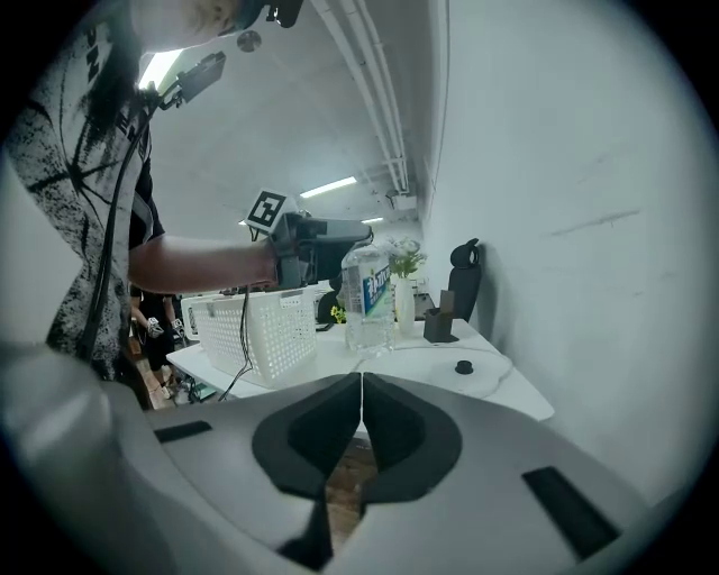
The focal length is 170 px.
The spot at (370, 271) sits 229 millimetres from the camera.
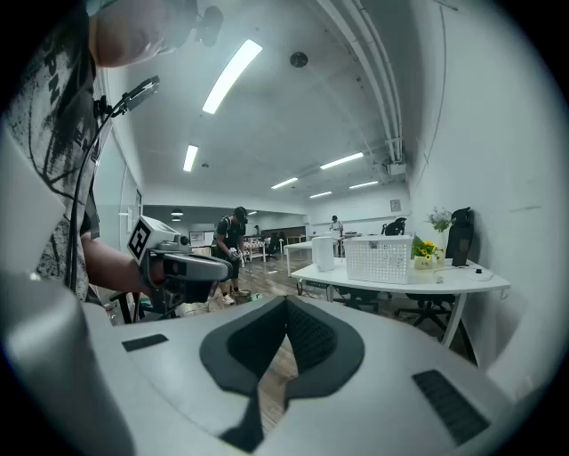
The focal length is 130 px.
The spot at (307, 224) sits 5886 millimetres from the camera.
